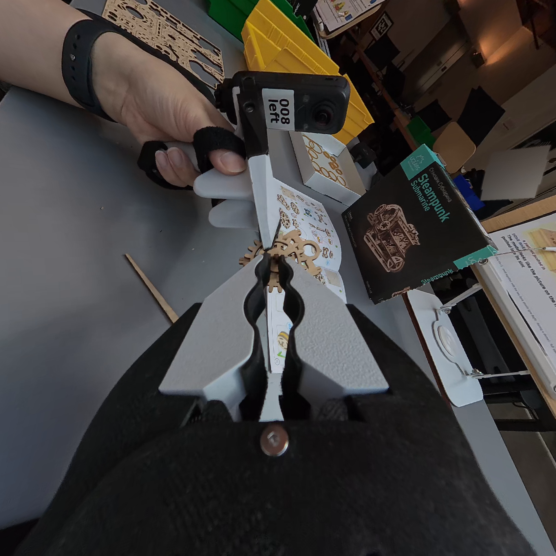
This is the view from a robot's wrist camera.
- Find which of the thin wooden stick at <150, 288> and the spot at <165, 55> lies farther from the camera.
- the spot at <165, 55>
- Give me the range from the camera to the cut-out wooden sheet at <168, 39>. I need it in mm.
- 386 mm
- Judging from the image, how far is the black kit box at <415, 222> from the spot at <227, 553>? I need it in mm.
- 398 mm
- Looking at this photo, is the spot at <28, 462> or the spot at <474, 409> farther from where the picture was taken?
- the spot at <474, 409>
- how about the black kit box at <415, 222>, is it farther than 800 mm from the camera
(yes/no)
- no
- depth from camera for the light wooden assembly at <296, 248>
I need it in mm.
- 163 mm
